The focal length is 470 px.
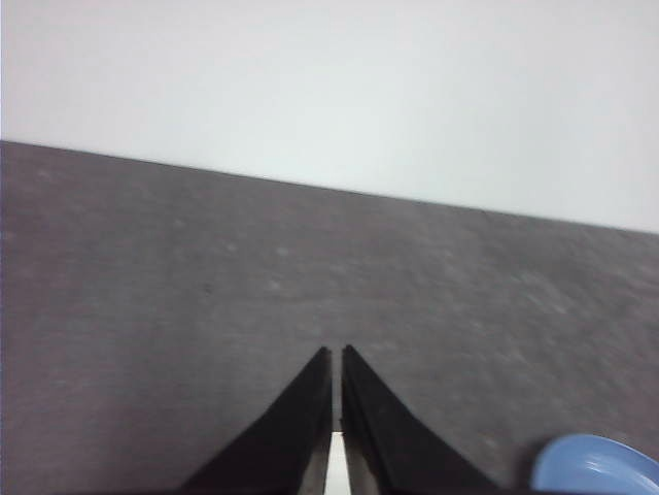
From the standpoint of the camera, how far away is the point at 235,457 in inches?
2.94

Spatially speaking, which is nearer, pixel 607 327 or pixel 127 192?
pixel 127 192

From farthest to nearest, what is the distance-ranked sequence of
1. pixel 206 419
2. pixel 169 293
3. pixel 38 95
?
1. pixel 38 95
2. pixel 169 293
3. pixel 206 419

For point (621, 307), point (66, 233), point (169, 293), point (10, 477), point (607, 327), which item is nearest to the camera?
point (10, 477)

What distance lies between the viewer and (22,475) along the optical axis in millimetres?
321

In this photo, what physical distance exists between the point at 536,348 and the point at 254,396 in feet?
1.226

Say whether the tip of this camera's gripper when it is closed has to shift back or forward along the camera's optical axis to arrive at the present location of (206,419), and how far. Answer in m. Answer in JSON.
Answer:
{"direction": "forward", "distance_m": 0.271}

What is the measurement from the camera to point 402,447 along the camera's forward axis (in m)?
0.076

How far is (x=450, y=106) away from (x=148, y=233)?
510 mm

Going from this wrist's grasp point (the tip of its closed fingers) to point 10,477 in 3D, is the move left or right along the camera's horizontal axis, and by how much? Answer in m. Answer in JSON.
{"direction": "left", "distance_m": 0.224}

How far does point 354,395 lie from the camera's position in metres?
0.095

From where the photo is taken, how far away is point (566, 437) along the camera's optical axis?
45.8 centimetres

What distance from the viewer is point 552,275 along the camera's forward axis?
77.0 centimetres

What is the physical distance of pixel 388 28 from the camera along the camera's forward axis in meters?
0.680

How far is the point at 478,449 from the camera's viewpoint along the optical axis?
17.59 inches

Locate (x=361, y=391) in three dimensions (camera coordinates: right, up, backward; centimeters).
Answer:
(0.5, -2.9, -9.6)

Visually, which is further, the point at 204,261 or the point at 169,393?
the point at 204,261

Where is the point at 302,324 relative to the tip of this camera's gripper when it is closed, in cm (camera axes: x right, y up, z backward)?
(-4.0, -5.5, -39.5)

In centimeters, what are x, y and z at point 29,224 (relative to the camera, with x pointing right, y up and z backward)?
(-34.7, 2.7, -53.0)

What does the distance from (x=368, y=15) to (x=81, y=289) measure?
1.683ft

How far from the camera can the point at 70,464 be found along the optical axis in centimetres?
33.6

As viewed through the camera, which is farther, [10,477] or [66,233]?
[66,233]

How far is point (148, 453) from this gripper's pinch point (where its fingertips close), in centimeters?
30.4

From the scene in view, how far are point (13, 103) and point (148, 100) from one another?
170mm

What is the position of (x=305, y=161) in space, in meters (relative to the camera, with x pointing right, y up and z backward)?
(-0.053, 0.143, -0.769)

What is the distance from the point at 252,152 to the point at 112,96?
0.206 metres

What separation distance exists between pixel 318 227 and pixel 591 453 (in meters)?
0.431
